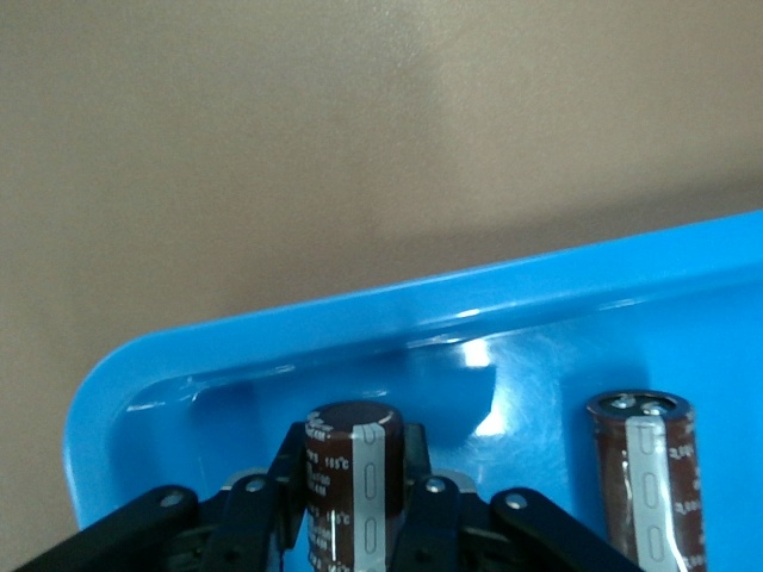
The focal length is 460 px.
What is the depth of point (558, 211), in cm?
15.5
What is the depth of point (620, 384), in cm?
15.6
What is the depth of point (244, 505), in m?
0.106
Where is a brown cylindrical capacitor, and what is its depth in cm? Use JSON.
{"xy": [353, 446], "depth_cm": 12.3}
